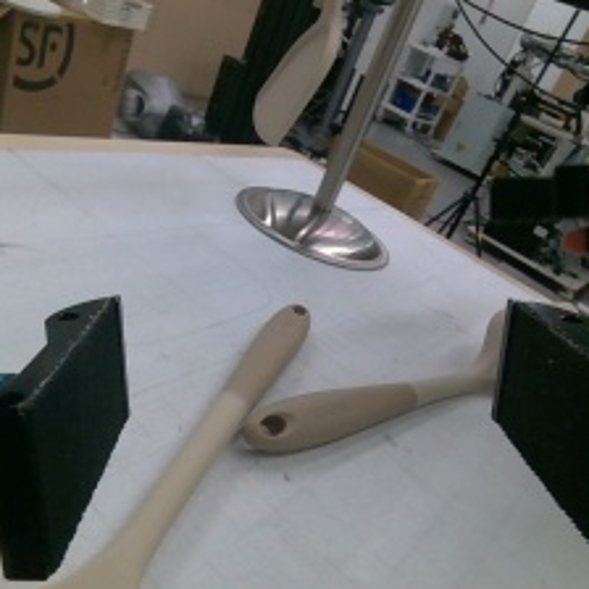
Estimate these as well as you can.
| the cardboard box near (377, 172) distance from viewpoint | 224.3 cm. |
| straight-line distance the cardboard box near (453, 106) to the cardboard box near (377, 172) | 268.2 cm. |
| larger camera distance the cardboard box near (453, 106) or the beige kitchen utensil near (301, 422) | The cardboard box. |
